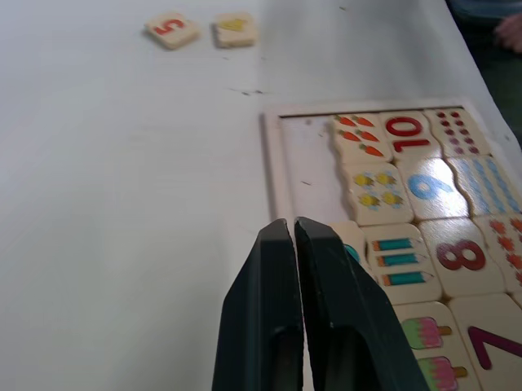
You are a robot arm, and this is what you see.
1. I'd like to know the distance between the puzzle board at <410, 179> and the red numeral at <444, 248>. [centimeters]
3.8 cm
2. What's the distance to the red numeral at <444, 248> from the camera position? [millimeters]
142 mm
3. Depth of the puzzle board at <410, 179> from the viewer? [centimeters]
16.2 cm
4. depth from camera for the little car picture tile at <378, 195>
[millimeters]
156 mm
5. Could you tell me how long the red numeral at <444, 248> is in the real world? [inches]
0.8 in
